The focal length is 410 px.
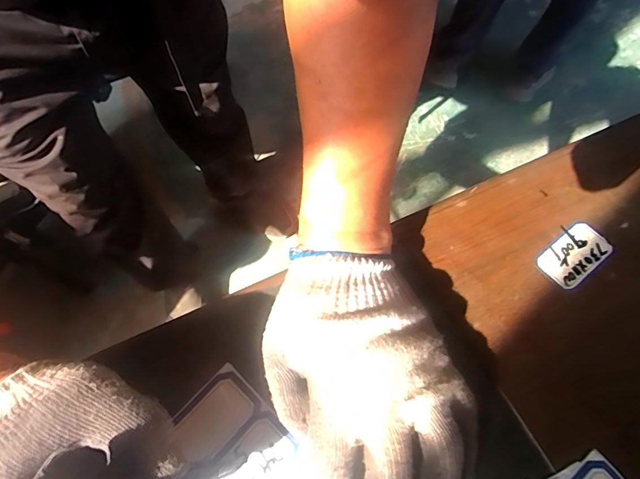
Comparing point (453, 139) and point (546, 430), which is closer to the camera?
point (546, 430)

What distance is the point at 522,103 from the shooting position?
1393mm

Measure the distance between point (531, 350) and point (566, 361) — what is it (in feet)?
0.082

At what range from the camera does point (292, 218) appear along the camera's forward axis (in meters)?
1.198

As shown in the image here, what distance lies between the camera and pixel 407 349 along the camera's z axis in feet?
0.787

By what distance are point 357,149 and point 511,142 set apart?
1207 mm

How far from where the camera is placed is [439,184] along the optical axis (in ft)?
4.033

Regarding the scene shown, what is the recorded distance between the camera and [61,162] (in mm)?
583

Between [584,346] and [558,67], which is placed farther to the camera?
[558,67]

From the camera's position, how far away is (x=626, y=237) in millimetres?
334

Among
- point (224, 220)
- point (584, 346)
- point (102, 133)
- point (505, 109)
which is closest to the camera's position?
point (584, 346)

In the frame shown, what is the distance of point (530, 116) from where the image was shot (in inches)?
53.92

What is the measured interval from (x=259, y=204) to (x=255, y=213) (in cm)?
3.3

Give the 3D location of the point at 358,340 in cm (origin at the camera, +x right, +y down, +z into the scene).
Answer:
(2.2, 5.8, 23.6)

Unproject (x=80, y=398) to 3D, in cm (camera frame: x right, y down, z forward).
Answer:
(-11.9, 7.9, 20.4)

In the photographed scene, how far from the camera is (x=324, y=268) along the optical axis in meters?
0.266

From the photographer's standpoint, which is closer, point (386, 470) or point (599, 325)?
point (386, 470)

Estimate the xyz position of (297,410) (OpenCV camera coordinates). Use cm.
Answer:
(-1.4, 10.5, 25.2)

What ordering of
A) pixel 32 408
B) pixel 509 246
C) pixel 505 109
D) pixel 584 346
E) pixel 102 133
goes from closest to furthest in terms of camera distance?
pixel 32 408
pixel 584 346
pixel 509 246
pixel 102 133
pixel 505 109

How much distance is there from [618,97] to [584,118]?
0.376 ft

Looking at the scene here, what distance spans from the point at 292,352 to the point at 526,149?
1256mm

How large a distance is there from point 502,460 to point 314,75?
26.9 cm

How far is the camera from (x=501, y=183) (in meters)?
0.368
